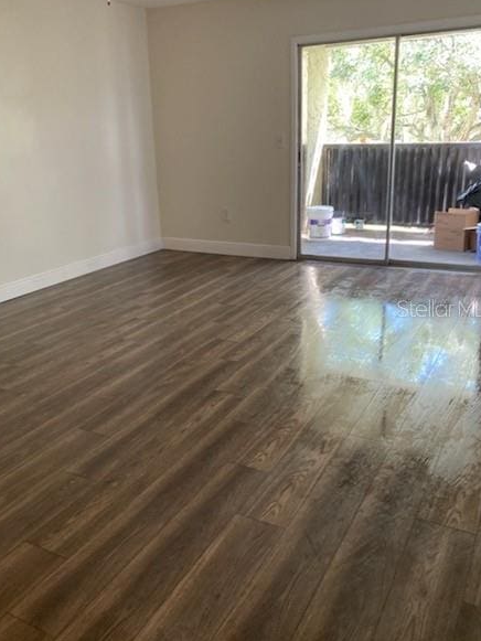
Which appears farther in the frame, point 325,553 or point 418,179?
point 418,179

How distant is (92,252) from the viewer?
559 centimetres

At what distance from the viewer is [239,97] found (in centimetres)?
562

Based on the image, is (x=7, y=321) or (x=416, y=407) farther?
(x=7, y=321)

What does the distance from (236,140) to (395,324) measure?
2.95 metres

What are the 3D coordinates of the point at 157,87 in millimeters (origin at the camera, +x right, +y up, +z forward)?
(-920, 2571, 6036)

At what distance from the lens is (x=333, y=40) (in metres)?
5.06

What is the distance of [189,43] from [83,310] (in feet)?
10.4

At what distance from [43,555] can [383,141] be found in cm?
494

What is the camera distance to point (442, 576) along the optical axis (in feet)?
5.54

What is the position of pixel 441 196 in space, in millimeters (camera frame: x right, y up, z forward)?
(2191, 1346, 6004)

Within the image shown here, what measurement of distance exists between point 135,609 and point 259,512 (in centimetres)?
56

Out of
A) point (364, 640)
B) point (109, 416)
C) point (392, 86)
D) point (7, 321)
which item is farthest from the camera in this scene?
point (392, 86)

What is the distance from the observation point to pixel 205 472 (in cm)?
223

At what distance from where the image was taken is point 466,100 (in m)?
5.38

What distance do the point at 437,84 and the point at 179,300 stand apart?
3.36 metres

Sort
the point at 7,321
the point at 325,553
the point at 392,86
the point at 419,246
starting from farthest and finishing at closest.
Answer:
the point at 419,246 → the point at 392,86 → the point at 7,321 → the point at 325,553

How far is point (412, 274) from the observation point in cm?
522

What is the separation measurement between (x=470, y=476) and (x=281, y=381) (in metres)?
1.12

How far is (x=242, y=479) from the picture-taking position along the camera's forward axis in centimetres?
218

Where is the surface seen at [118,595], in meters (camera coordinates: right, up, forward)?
(-0.36, -0.81, 1.65)

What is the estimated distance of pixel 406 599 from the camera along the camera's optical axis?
1.61 meters

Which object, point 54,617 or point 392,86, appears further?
point 392,86
